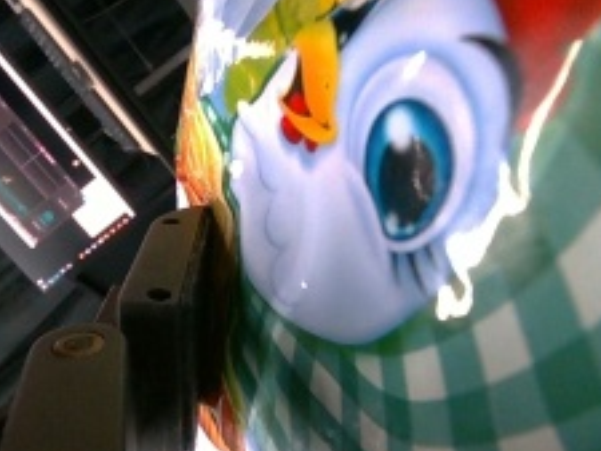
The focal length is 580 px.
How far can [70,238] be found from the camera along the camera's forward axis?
5.645ft

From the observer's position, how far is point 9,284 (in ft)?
6.004

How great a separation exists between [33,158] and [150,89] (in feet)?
1.404

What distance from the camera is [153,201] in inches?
69.88

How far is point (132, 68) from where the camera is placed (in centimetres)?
202.7

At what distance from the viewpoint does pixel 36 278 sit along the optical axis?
1.720 meters

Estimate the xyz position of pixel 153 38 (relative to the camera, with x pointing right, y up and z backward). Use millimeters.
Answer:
(-514, 648, -2025)

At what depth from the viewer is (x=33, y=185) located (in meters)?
1.684

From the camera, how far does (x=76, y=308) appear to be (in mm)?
2011

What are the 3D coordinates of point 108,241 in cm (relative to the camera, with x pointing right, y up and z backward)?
(-59.0, -5.0, -174.6)

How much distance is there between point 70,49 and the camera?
4.302ft

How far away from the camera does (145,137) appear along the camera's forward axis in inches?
48.04

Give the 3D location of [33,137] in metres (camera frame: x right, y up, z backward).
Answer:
(-0.785, 0.258, -1.672)

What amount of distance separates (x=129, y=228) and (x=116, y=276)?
186 mm
